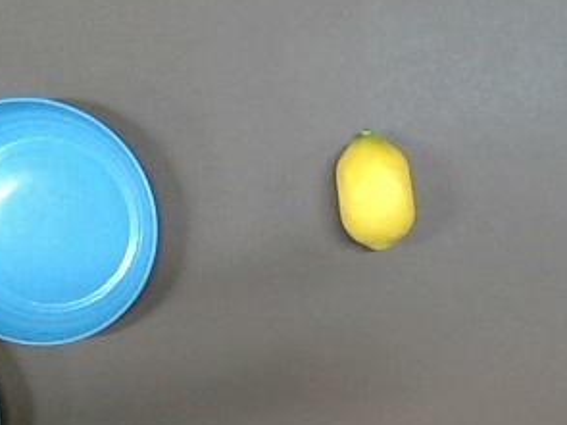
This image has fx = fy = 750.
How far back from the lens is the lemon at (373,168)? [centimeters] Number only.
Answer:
55.8
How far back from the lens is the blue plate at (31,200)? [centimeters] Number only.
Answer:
60.7
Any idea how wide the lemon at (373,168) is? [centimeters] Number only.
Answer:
5.4
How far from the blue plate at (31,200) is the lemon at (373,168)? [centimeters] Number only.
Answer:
28.5
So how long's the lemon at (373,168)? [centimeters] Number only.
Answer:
9.4
